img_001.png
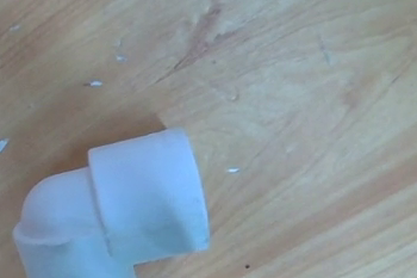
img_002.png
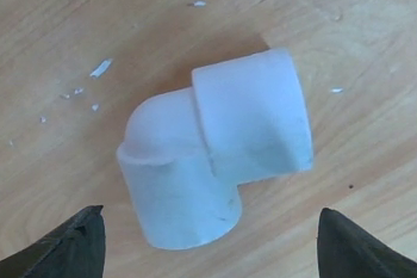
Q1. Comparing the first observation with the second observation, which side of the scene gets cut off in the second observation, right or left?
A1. right

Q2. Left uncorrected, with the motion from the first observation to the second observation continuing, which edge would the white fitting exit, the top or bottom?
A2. top

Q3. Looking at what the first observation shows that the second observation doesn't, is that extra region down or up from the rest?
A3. up

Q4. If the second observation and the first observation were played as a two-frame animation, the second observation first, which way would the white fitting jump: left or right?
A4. left

